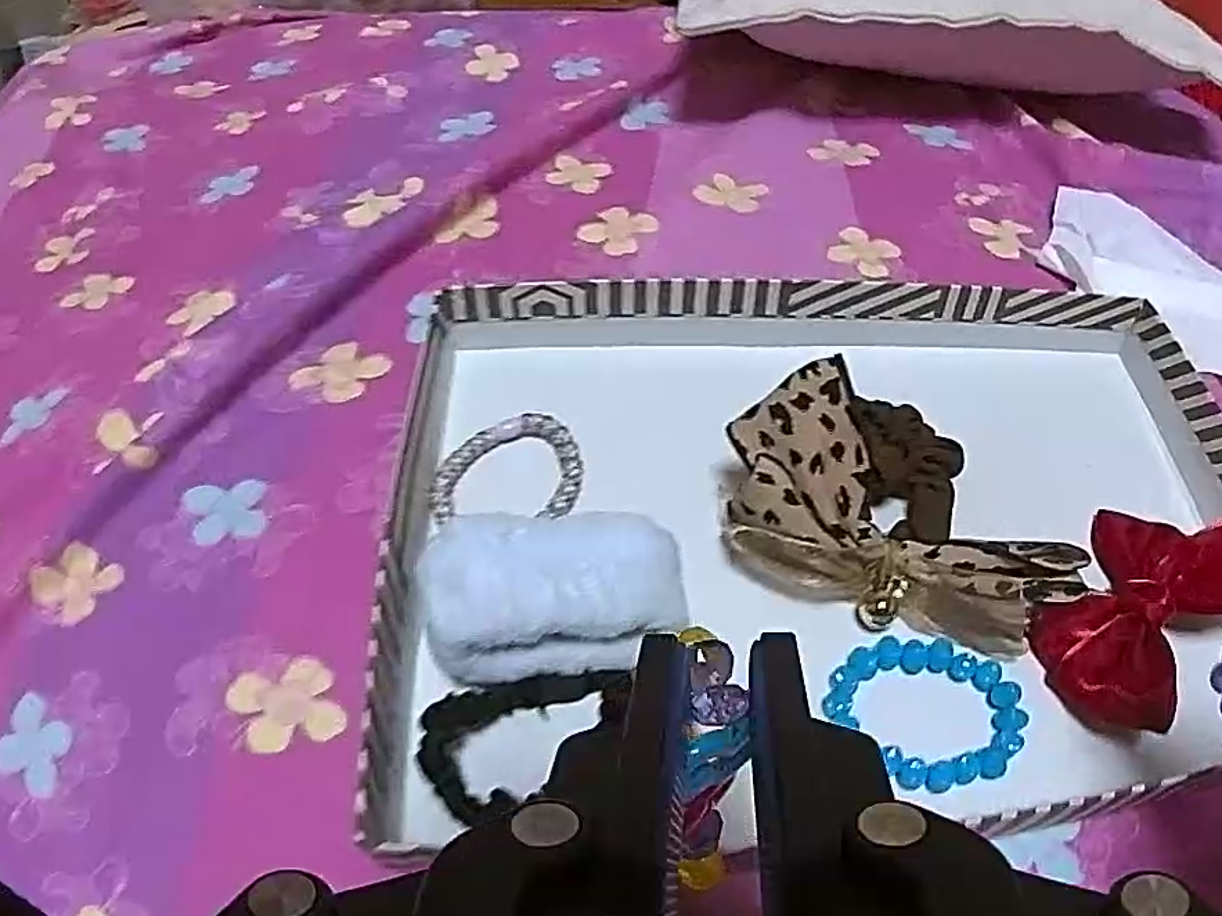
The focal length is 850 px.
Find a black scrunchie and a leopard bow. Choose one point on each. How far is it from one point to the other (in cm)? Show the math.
Black scrunchie: pixel (457, 713), depth ~ 23.6 cm
Leopard bow: pixel (795, 519), depth ~ 27.7 cm
Difference across the image ~ 11.7 cm
Depth difference = 27.7 - 23.6 = 4.1 cm
Straight-line distance = sqrt(difference across the image**2 + depth difference**2) = sqrt(11.7**2 + 4.1**2) = 12.4 cm
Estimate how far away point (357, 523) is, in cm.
30.0
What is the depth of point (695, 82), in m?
0.55
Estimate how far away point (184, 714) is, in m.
0.24
